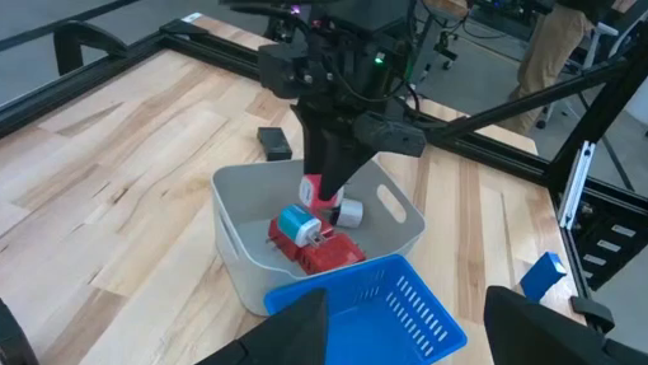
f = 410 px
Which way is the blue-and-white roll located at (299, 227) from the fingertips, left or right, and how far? Left by 8.7 cm
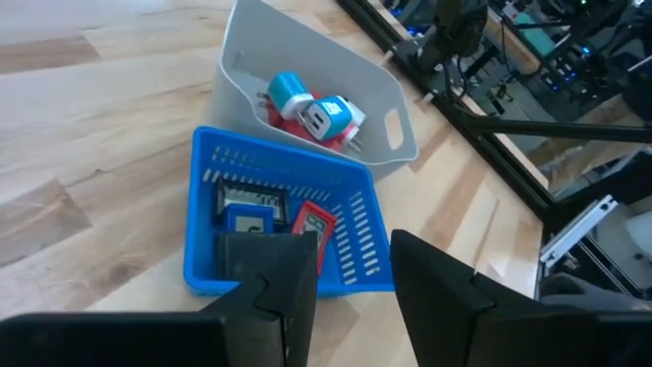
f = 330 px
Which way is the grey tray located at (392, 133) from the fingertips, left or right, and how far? Right by 6.2 cm
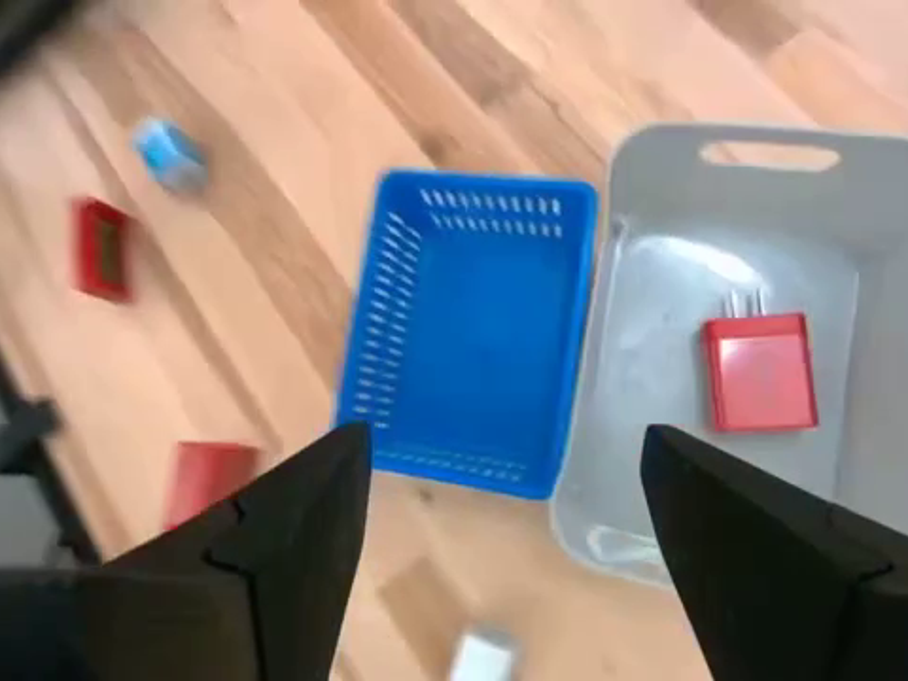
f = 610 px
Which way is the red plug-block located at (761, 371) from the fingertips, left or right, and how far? Right by 13.8 cm
